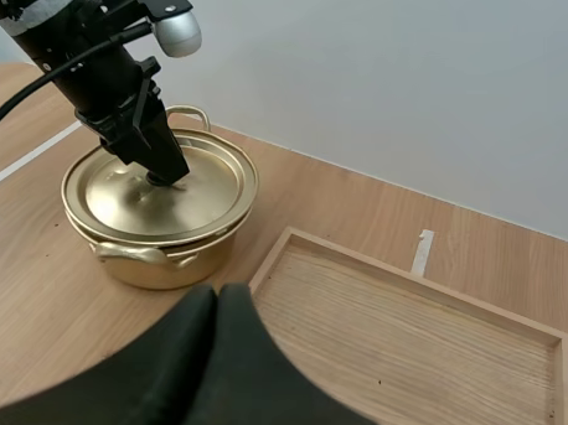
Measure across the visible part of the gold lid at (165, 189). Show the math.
True size: about 16.5 cm
Edges: (69, 213), (254, 168)
Apparent size = sqrt((254 - 69)^2 + (213 - 168)^2) = 190 px
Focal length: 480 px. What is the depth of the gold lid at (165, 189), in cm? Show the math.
Distance = focal length * true size / apparent size = 480 * 16.5 / 190 = 41.7 cm
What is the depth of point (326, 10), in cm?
48.4
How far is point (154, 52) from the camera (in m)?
0.613
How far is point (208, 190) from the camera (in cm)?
42.7
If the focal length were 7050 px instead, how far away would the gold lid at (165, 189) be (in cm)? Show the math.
Distance = focal length * true size / apparent size = 7050 * 16.5 / 190 = 612.2 cm
